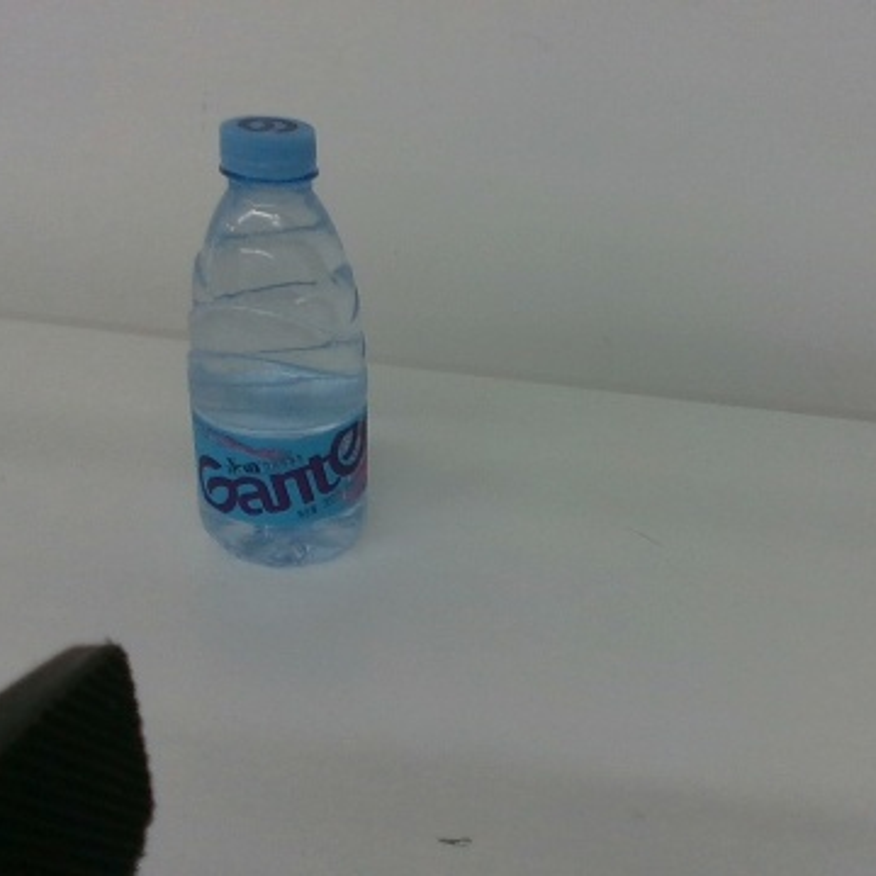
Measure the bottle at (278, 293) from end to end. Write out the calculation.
True size ≈ 16.3 cm
Endpoints: (278, 118), (278, 565)
Size in the image = 565 - 118 = 447 px
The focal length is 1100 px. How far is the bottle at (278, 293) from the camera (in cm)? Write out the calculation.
Distance from the camera = focal length × true size / size in the image = 1100 × 16.3 / 447 = 40.1 cm
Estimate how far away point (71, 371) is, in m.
0.57
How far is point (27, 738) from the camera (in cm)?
10.0
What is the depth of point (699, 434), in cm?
57.7
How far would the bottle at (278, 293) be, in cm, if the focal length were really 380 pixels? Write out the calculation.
Distance from the camera = focal length × true size / size in the image = 380 × 16.3 / 447 = 13.9 cm
